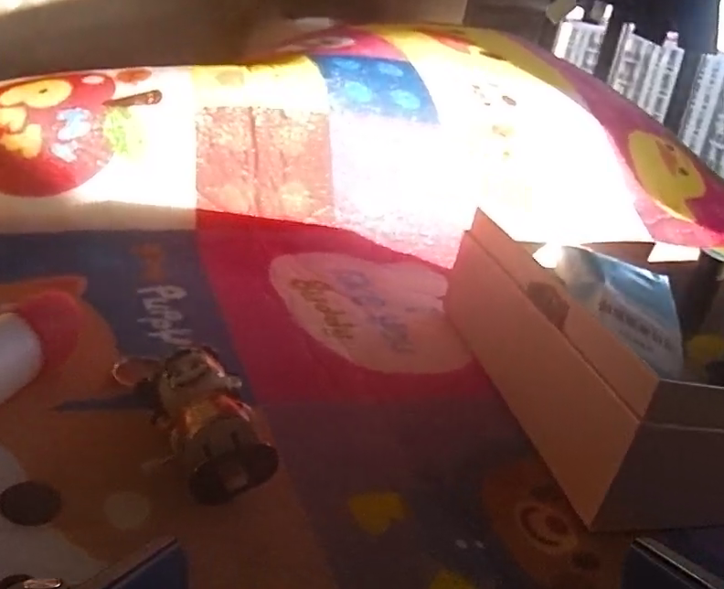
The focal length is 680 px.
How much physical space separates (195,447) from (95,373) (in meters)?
0.085

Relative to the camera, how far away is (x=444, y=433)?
284 mm

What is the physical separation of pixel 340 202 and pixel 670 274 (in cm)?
22.9

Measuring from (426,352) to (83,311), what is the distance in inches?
6.91

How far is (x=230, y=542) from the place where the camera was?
20.1 centimetres

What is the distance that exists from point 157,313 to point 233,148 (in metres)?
0.166

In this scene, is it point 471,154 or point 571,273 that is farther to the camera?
point 471,154

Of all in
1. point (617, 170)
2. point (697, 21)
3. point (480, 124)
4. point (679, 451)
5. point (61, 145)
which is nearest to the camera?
point (679, 451)

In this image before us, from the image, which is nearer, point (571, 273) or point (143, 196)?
point (571, 273)

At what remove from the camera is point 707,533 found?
24.9cm

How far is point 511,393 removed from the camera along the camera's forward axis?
1.022ft

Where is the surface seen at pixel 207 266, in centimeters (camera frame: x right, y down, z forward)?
(-9.1, -1.7, 39.7)

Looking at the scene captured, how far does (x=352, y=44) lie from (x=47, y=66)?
92.5cm

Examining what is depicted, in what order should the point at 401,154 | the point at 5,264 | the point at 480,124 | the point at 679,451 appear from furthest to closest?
the point at 480,124 > the point at 401,154 > the point at 5,264 > the point at 679,451

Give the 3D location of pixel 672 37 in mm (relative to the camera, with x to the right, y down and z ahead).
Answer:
(991, -868, 1969)

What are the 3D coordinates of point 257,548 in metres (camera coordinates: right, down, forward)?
(-0.033, 0.078, 0.201)

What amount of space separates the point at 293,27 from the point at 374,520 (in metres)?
1.105

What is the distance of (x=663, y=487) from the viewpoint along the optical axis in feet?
0.770

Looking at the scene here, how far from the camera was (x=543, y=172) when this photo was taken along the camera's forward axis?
0.561m

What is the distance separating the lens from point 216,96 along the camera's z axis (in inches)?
18.31

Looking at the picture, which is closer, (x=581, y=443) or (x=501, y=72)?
(x=581, y=443)

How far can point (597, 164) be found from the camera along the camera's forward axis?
23.66 inches

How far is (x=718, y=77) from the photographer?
2646 mm
